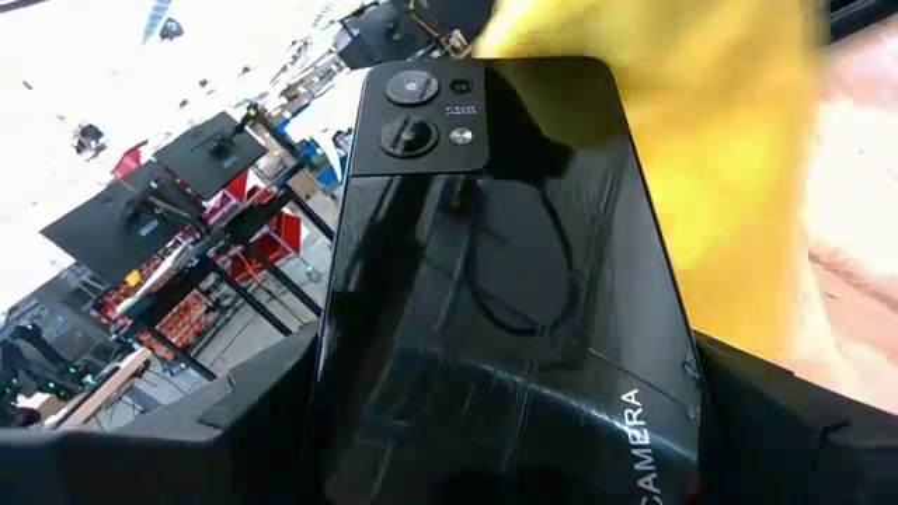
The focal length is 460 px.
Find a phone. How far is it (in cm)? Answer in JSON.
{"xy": [507, 390], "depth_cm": 8.6}
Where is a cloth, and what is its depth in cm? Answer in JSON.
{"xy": [724, 201], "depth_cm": 14.9}
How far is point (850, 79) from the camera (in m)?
0.394
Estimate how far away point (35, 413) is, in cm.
206.5
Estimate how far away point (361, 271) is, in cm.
9.9
